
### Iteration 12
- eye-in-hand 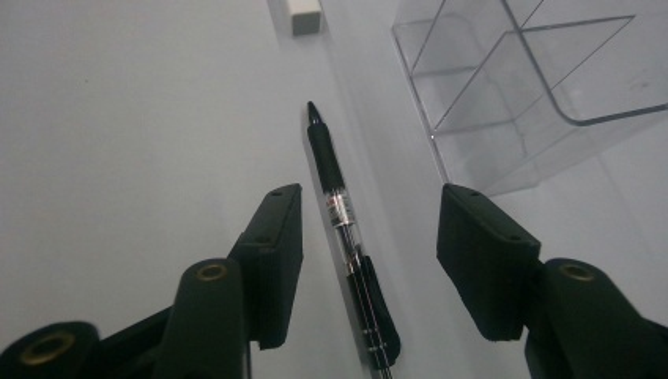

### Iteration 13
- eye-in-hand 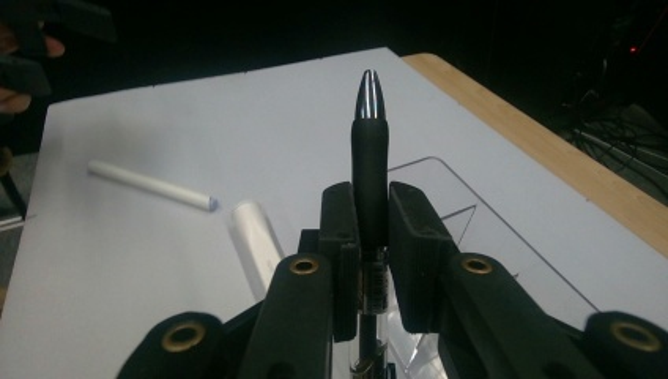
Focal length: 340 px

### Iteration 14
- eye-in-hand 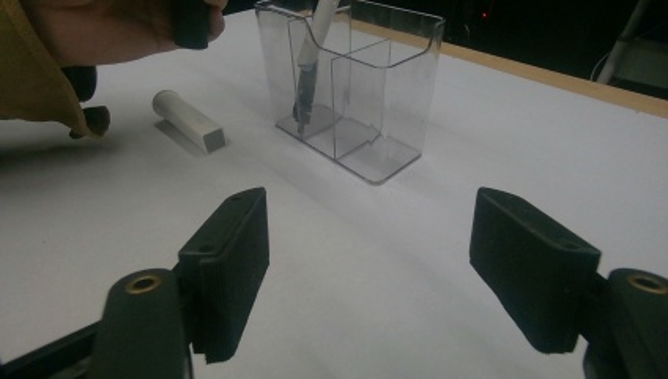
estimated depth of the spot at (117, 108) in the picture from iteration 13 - 17.0 in

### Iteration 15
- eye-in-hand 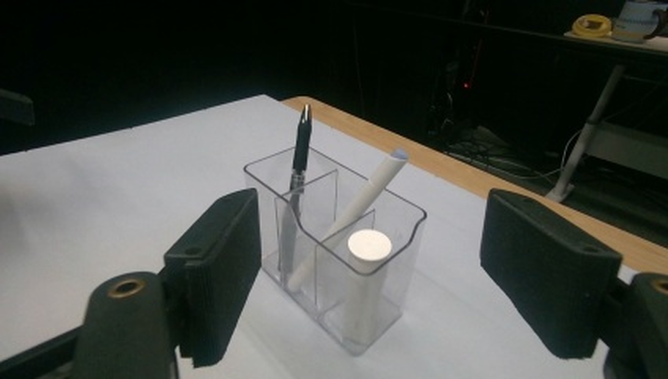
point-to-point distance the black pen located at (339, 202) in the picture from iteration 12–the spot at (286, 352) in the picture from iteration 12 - 2.9 in
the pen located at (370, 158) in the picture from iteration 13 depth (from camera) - 3.7 in
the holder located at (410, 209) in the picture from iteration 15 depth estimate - 9.1 in
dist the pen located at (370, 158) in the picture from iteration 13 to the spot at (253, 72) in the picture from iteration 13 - 18.8 in
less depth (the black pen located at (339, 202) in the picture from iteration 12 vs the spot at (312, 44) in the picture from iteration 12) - the black pen located at (339, 202) in the picture from iteration 12
